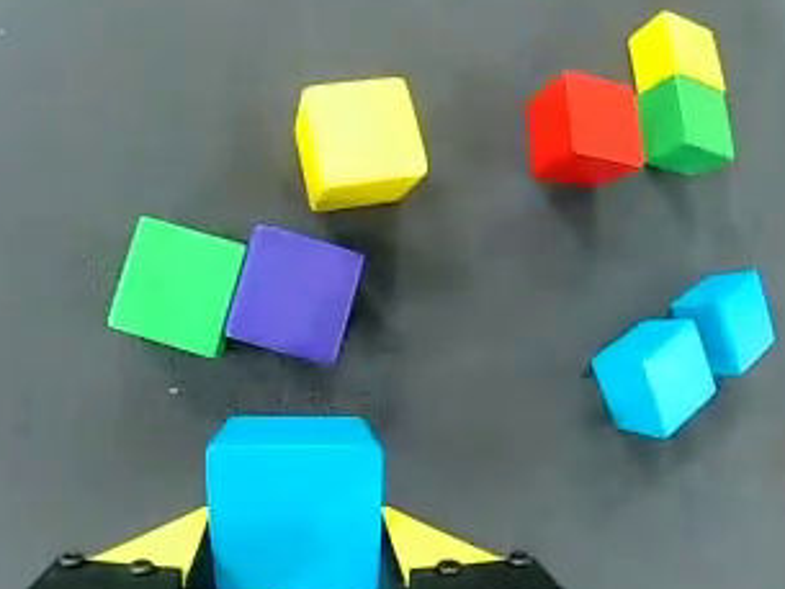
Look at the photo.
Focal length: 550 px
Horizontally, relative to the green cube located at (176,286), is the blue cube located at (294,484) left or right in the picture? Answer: right
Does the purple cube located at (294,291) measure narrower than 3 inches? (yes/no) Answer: Yes.
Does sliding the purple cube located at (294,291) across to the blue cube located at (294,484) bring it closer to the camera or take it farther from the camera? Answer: closer
